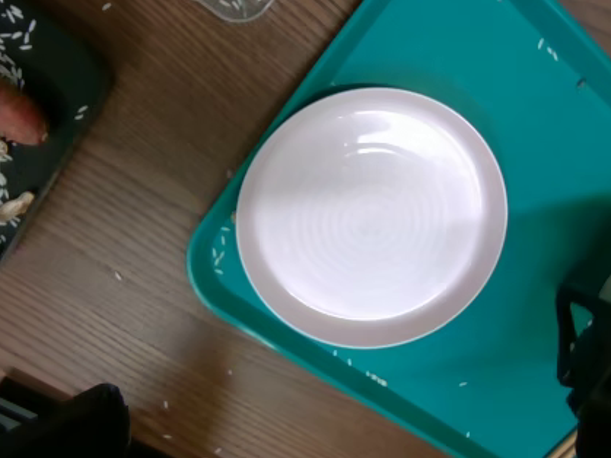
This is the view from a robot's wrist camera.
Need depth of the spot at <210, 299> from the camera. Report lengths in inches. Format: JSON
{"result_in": 13.5}
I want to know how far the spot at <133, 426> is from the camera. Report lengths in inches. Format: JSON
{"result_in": 15.4}
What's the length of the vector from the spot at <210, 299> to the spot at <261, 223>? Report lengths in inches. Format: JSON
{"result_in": 2.6}
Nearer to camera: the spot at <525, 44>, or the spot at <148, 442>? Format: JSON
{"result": "spot at <525, 44>"}
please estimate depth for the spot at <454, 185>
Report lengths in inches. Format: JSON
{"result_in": 12.9}
